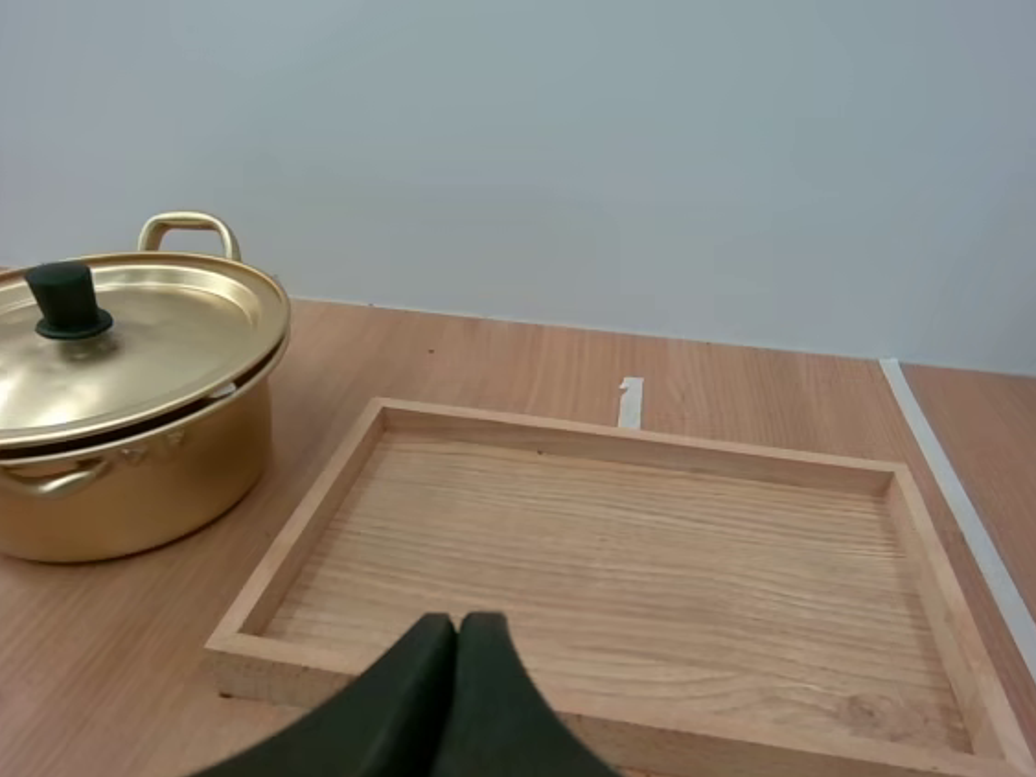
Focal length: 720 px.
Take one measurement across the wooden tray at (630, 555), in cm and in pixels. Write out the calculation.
True size ≈ 26.1 cm
Edge pixels: (278, 534), (987, 654)
Apparent size = sqrt((987 - 278)^2 + (654 - 534)^2) = 719 px
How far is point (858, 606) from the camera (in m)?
0.278
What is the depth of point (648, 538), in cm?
30.6
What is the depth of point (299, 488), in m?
0.337
